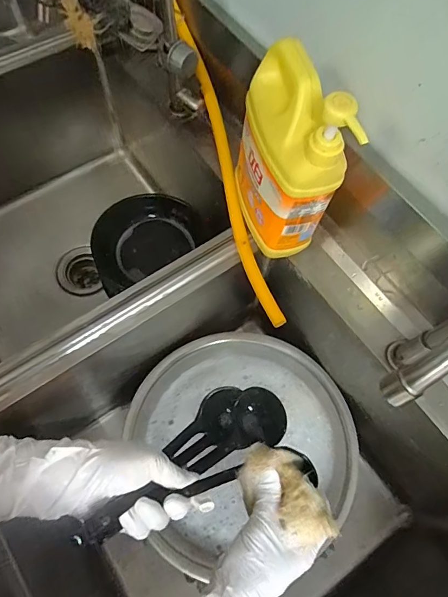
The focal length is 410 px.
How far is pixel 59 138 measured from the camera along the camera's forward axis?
0.912 m

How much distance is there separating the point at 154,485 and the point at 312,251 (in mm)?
361

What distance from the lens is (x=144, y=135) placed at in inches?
36.74

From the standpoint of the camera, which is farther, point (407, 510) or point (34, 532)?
point (407, 510)

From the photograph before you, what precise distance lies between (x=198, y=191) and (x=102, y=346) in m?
0.665

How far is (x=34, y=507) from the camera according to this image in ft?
1.080

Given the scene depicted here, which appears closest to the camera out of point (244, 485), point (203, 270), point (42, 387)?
point (244, 485)

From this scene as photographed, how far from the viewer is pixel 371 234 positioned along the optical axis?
1.801 ft

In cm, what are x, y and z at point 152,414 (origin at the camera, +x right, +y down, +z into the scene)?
(-12.2, 19.6, 69.5)

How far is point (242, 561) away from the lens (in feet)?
1.113

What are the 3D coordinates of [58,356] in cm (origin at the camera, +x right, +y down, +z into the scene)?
(-19.9, 7.0, 49.4)

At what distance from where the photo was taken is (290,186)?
403 mm

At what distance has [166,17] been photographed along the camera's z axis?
1.726 ft

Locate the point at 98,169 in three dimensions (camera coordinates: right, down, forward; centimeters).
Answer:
(-28.4, -29.4, 93.1)

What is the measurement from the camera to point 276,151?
1.346ft

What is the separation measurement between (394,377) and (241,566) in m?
0.205

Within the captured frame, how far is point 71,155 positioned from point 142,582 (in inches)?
34.30

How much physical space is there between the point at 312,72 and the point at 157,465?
1.252 ft

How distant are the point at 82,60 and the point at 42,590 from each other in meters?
0.833

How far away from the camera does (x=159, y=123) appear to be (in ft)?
2.991

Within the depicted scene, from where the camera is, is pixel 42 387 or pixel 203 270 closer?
pixel 42 387

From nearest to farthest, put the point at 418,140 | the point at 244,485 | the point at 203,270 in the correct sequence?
the point at 244,485
the point at 418,140
the point at 203,270

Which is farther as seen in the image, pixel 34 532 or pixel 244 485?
pixel 34 532
